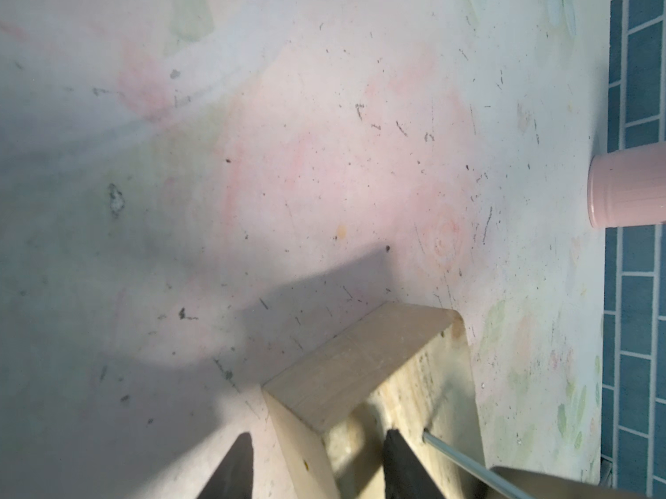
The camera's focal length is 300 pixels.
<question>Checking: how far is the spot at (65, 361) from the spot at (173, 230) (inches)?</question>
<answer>1.7 inches</answer>
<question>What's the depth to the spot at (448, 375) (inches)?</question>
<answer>4.4 inches</answer>
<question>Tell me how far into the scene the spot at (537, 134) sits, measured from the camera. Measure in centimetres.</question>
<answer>28.8 centimetres</answer>
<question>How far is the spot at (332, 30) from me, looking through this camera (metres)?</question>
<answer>0.131 metres</answer>
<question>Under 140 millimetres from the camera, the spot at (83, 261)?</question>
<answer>Yep</answer>
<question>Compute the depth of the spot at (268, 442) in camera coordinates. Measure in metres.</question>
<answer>0.108 metres</answer>
